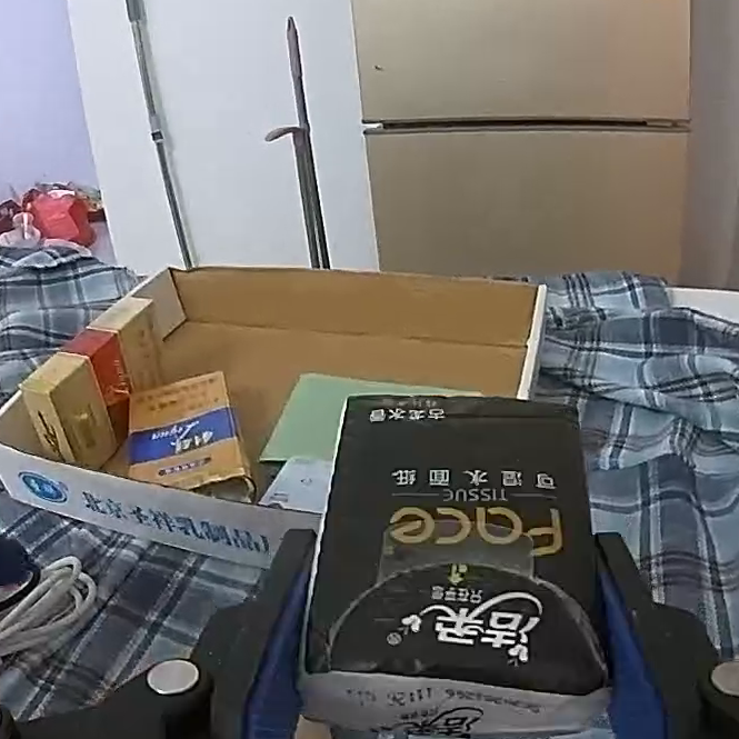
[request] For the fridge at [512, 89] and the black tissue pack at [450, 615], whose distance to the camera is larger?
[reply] The fridge sits farther back.
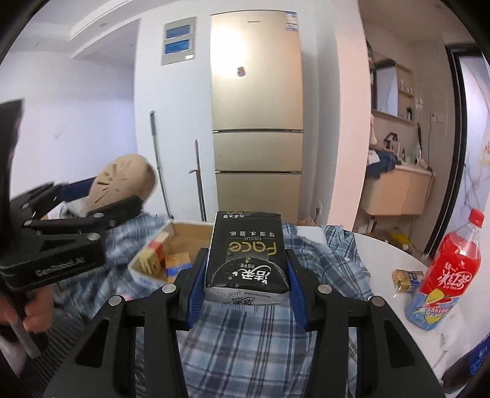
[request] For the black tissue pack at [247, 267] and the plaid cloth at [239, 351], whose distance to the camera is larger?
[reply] The plaid cloth sits farther back.
